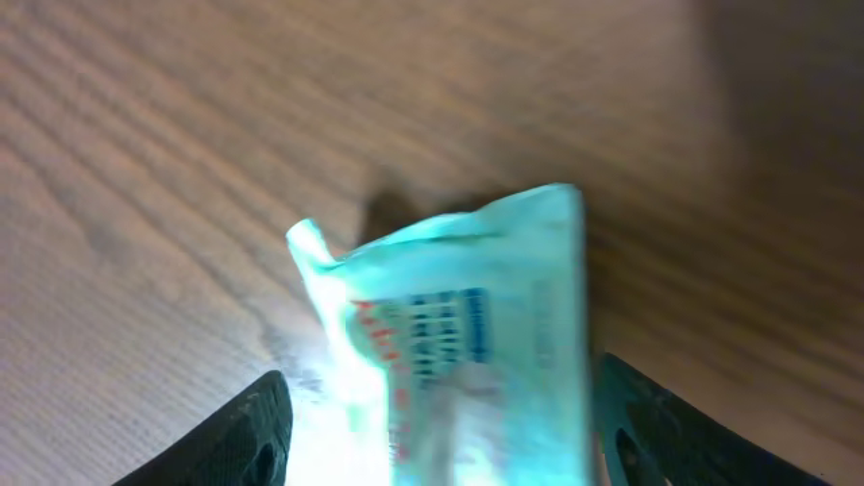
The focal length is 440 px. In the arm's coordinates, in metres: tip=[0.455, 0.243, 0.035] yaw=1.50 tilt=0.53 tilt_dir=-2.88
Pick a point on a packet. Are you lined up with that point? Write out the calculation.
Packet: pixel (459, 324)
Spot straight below the gripper: (441, 380)
Gap right in the picture ≈ 0.004 m
Gap up in the picture ≈ 0.014 m
Picture right, in the arm's axes = (cos(yaw), sin(yaw)) = (cos(1.50), sin(1.50)) = (0.071, 0.997)
Picture up, in the arm's axes = (-sin(yaw), cos(yaw)) = (-0.997, 0.071)
Move = gap right × picture right + gap up × picture up = 0.004 × (0.071, 0.997) + 0.014 × (-0.997, 0.071) = (-0.014, 0.005) m
New position = tip + move = (0.455, 0.243) + (-0.014, 0.005) = (0.441, 0.248) m
Length of the move = √((-0.014)² + 0.005²) = 0.015 m
Lined up (within 0.02 m)? 0.015 < 0.02, so yes
